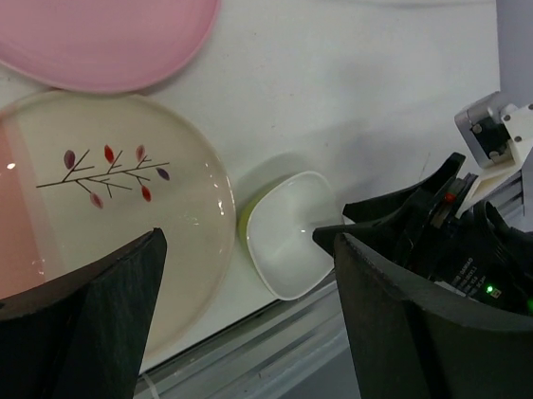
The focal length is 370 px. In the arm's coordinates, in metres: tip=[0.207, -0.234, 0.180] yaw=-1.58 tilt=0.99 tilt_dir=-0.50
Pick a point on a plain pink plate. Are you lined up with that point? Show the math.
Plain pink plate: pixel (98, 28)
Where the gripper would land, going straight down: (129, 207)
Gap right in the image ≈ -0.022 m
Gap up in the image ≈ 0.127 m
Image right, in the arm's axes = (cos(yaw), sin(yaw)) = (cos(-1.58), sin(-1.58)) = (-0.009, -1.000)
Image up, in the arm's axes = (-sin(yaw), cos(yaw)) = (1.000, -0.009)
Move = gap right · image right + gap up · image up = -0.022 · (-0.009, -1.000) + 0.127 · (1.000, -0.009) = (0.127, 0.021) m
Target = tip + move = (0.207, -0.234) + (0.127, 0.021) = (0.334, -0.213) m
Length of the move = √(0.127² + 0.021²) = 0.129 m
Lined up (within 0.02 m)? 0.129 ≥ 0.02, so no
